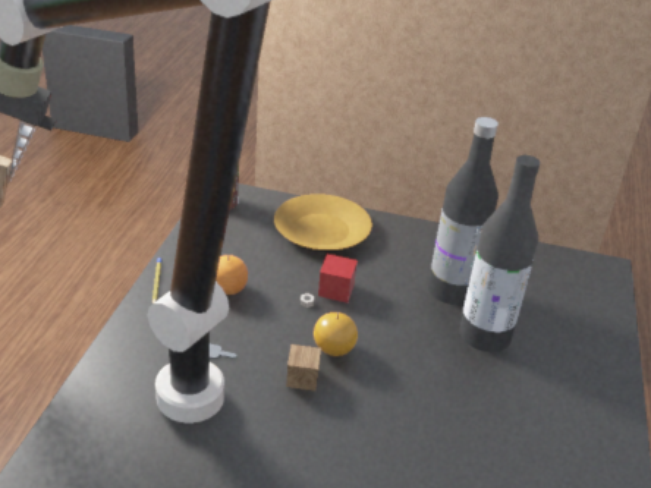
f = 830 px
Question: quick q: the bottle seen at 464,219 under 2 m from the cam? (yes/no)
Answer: yes

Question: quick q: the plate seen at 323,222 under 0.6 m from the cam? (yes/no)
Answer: no

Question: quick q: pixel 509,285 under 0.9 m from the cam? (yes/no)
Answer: no

